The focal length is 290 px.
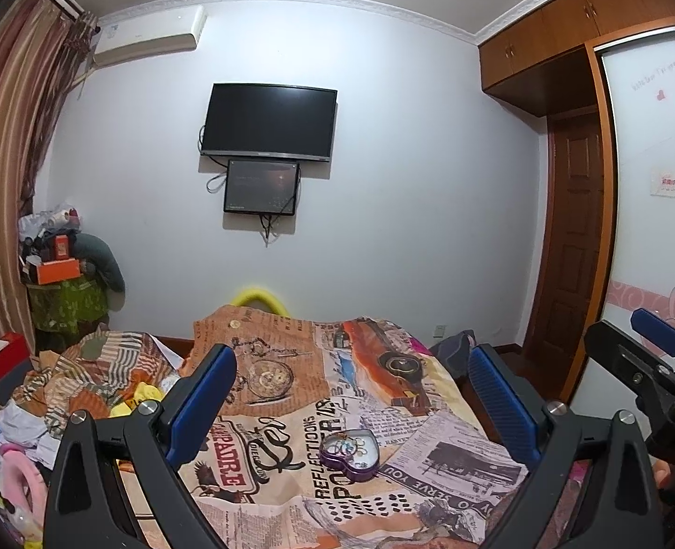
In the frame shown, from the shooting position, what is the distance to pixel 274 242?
159.4cm

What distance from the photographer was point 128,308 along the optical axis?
1487 mm

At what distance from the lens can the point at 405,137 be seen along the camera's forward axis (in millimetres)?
1592

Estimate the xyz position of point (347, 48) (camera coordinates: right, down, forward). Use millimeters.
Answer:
(39, -1425, 1403)

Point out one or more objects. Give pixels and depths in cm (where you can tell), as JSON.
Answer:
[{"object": "printed bedspread", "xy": [277, 386], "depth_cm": 71.9}, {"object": "purple heart-shaped tin", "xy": [351, 454], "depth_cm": 40.6}, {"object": "television", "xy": [269, 121], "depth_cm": 137.2}, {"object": "curtain", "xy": [11, 175]}]

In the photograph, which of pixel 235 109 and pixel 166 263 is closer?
pixel 235 109

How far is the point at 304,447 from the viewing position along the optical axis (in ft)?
1.42

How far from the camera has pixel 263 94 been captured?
4.365 feet

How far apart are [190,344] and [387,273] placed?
3.925ft

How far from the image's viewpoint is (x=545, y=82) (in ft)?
3.80

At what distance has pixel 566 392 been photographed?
95.7cm

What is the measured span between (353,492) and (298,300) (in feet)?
4.53

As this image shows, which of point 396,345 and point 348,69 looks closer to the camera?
point 396,345

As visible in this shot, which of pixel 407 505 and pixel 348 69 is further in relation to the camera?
pixel 348 69

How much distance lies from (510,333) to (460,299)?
27.80 inches

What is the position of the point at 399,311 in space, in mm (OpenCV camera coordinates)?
(401, 242, 1828)

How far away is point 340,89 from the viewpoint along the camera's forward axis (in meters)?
1.47

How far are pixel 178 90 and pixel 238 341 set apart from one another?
1553mm
